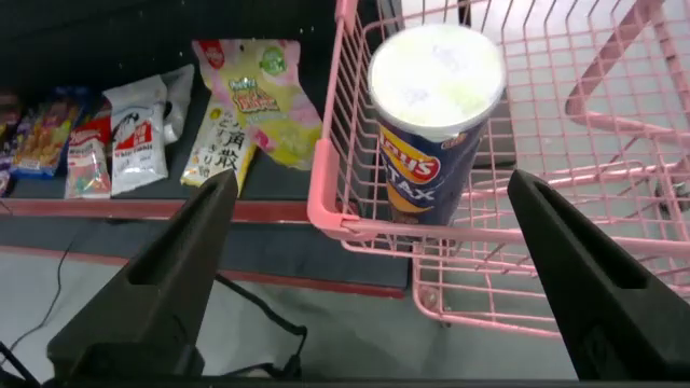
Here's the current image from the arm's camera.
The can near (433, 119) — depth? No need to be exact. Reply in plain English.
The image puts the can near (433, 119) at a depth of 17 cm.

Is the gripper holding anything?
No, the gripper's jaws are open and empty.

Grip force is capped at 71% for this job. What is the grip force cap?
The grip force is capped at 71%.

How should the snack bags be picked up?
Pinch them gently by an edge so the contents aren't crushed.

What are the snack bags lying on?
A dark shelf with a red edge

